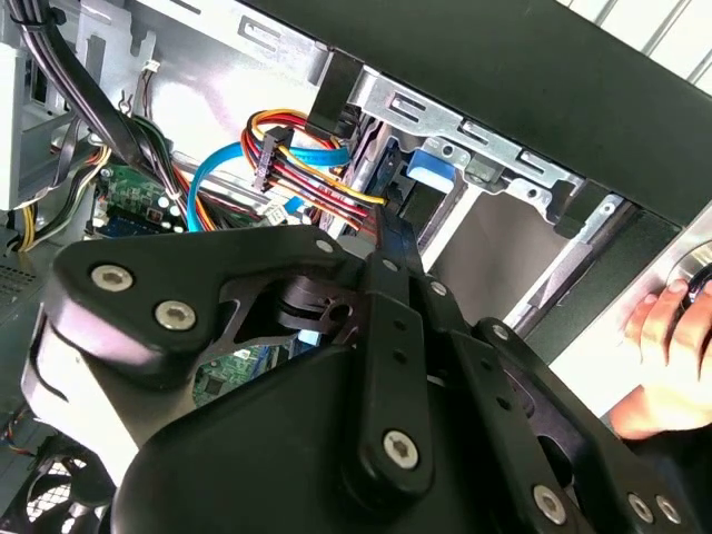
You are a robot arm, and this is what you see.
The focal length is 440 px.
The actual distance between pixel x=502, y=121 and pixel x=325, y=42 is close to 0.056m.
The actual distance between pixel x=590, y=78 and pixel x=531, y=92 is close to 0.017m.
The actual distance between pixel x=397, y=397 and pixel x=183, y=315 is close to 0.038m.
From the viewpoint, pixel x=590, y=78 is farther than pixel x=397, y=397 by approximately 0.051m.
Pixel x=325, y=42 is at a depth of 0.122m.
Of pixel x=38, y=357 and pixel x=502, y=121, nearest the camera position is pixel x=38, y=357.
